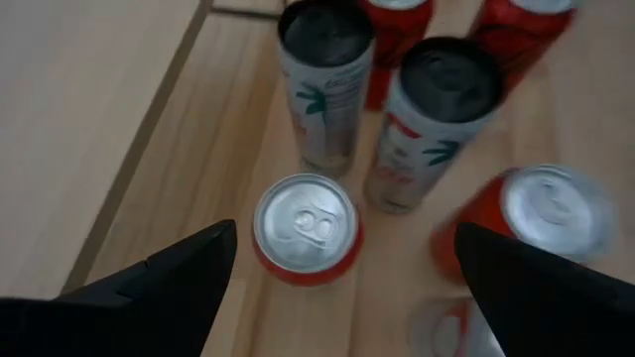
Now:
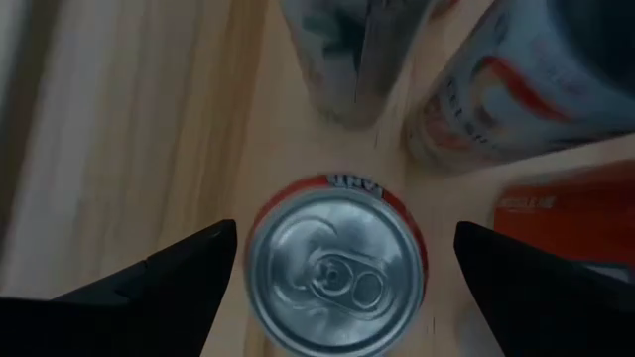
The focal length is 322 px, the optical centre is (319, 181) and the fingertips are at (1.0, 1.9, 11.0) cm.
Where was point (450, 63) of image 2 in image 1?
[382, 128]
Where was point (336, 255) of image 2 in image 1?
[310, 212]
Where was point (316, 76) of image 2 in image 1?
[302, 129]
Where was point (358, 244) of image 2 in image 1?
[318, 204]
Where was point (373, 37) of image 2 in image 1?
[331, 103]
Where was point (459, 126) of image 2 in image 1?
[388, 161]
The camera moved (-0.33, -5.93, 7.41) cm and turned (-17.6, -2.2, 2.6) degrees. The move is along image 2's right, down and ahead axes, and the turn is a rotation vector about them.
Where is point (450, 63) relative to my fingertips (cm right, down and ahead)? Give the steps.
Match in image 1: (382, 128)
Lens distortion: small
Without the rotation = (382, 128) rotated by (17.6, 2.2, -2.6) degrees = (397, 13)
Parallax in x = 397 - 450 = -53 px
Pixels from centre = 397 - 319 = 78 px
Depth = (focal length * move right - pixels from centre * move ahead) / parallax = (322 * (-0.33) - 78 * 7.41) / (-53) = (-106.26 - 577.98) / (-53) = -684.24 / (-53) = 12.9 cm
Right of the camera = (x - centre x) * depth / focal length = (450 - 319) * 12.9 / 322 = 5.2 cm
Down from the camera = (y - centre y) * depth / focal length = (63 - 181) * 12.9 / 322 = -4.7 cm
Offset = (right, down, depth) - fingertips = (5.2, -4.7, 12.9) - (1.0, 1.9, 11.0) = (4.2, -6.6, 1.9) cm
If I closed now, would that point be between the fingertips? no
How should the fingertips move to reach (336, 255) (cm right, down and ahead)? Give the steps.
Match in image 1: (310, 212)
Lens distortion: small
Without the rotation = (310, 212) rotated by (17.6, 2.2, -2.6) degrees = (322, 112)
Parallax in y = 112 - 255 = -143 px
Pixels from centre = 112 - 181 = -69 px
Depth = (focal length * move down - pixels from centre * move ahead) / parallax = (322 * (-5.93) - (-69) * 7.41) / (-143) = (-1909.46 - (-511.29)) / (-143) = -1398.17 / (-143) = 9.8 cm
Right of the camera = (x - centre x) * depth / focal length = (336 - 319) * 9.8 / 322 = 0.5 cm
Down from the camera = (y - centre y) * depth / focal length = (255 - 181) * 9.8 / 322 = 2.3 cm
Offset = (right, down, depth) - fingertips = (0.5, 2.3, 9.8) - (1.0, 1.9, 11.0) = (-0.5, 0.4, -1.2) cm
If I closed now, would that point be between the fingertips? yes
